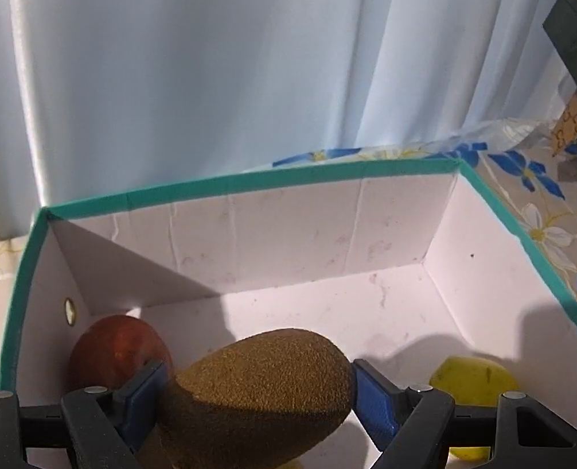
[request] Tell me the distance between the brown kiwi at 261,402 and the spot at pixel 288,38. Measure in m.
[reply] 0.334
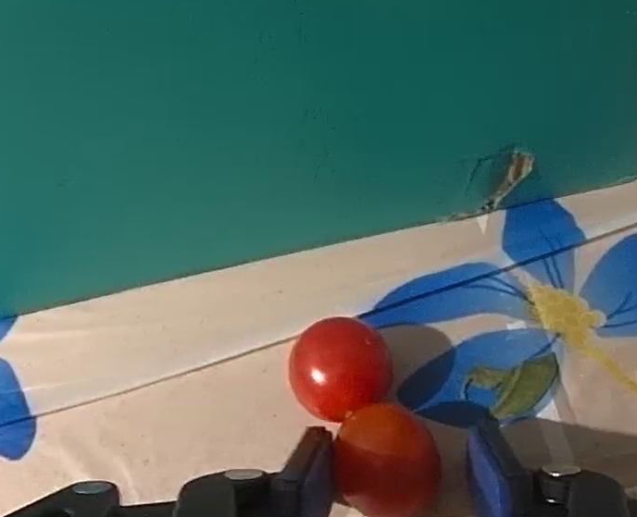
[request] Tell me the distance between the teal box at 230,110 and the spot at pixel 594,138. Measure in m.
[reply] 0.109
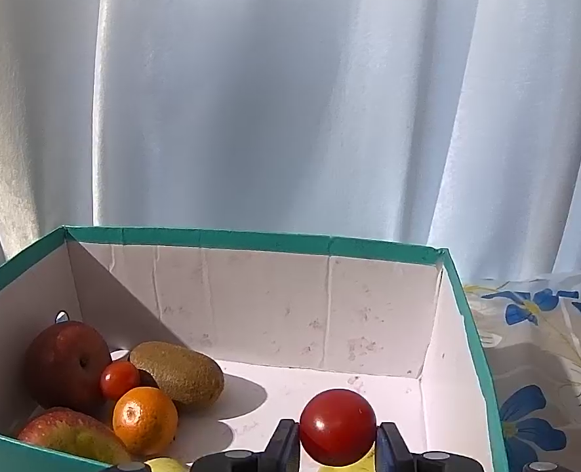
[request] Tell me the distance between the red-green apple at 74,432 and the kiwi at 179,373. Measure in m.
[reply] 0.103
